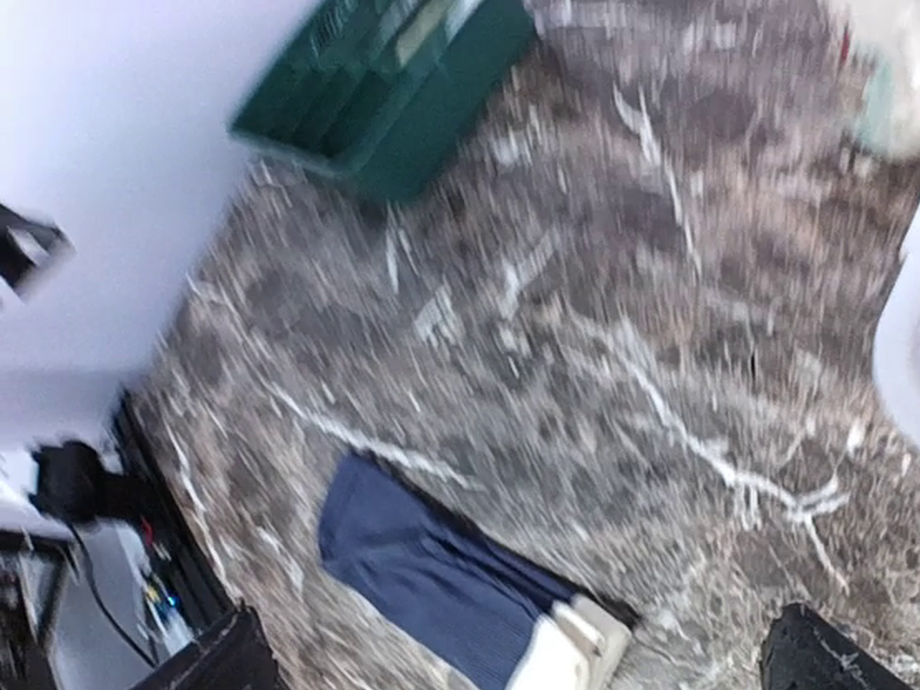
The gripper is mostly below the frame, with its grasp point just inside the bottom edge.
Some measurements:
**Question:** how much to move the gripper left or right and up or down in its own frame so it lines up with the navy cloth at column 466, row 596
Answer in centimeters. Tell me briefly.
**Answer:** The gripper should go 2.9 cm left and 16.1 cm down.

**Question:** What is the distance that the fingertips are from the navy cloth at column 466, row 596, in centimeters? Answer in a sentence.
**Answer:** Measured from the fingertips, the navy cloth is 23.7 cm away.

